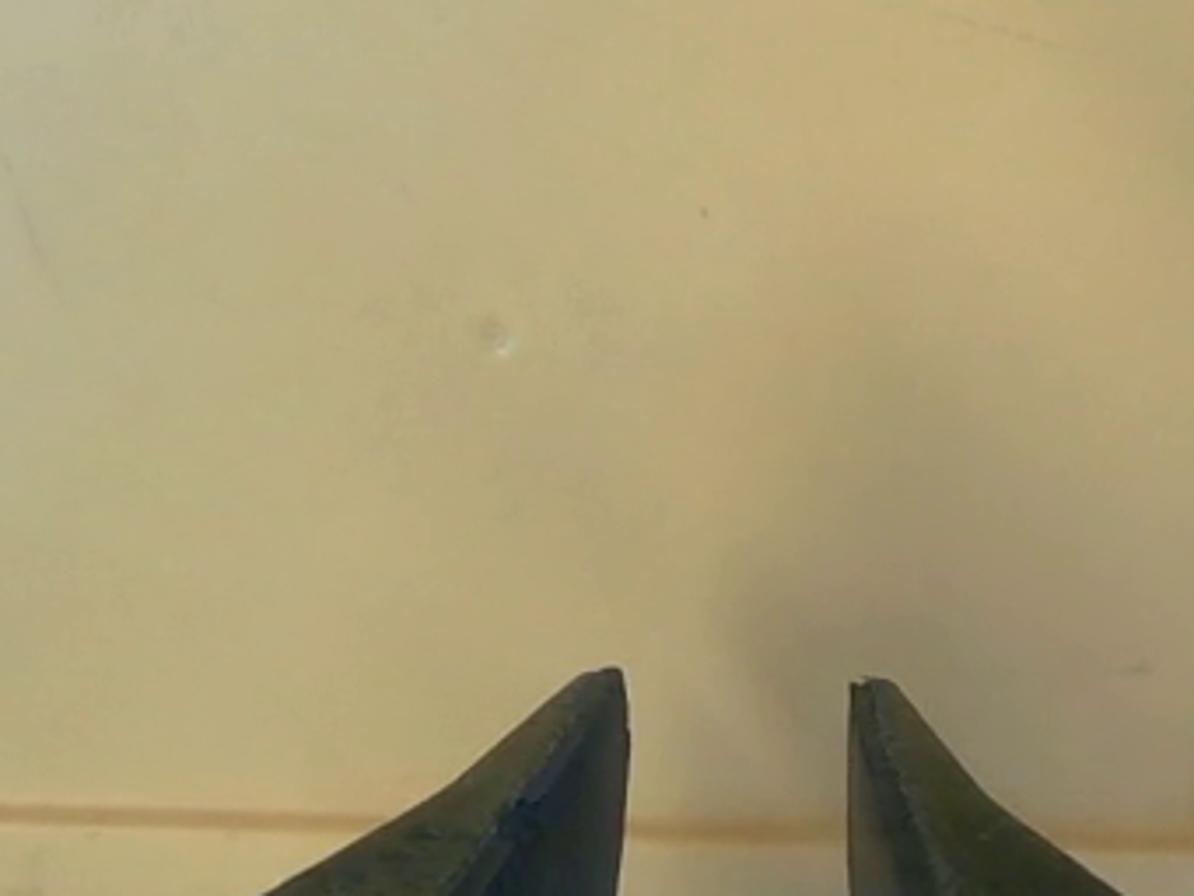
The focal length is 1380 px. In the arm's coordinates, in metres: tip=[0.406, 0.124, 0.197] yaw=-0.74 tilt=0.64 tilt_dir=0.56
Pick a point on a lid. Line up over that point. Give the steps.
Lid: at (327, 229)
Going straight down, the gripper lands at: (689, 602)
Error right in the image ≈ -0.042 m
Error up in the image ≈ 0.049 m
Image right, in the arm's axes = (cos(yaw), sin(yaw)) = (cos(-0.74), sin(-0.74)) = (0.738, -0.674)
Image up, in the arm's axes = (-sin(yaw), cos(yaw)) = (0.674, 0.738)
Move = error right × image right + error up × image up = -0.042 × (0.738, -0.674) + 0.049 × (0.674, 0.738) = (0.002, 0.064) m
Goal = tip + move = (0.406, 0.124) + (0.002, 0.064) = (0.408, 0.188) m
Distance to move = √(0.002² + 0.064²) = 0.064 m
Lined up before the move (within 0.02 m)? 0.064 ≥ 0.02, so no
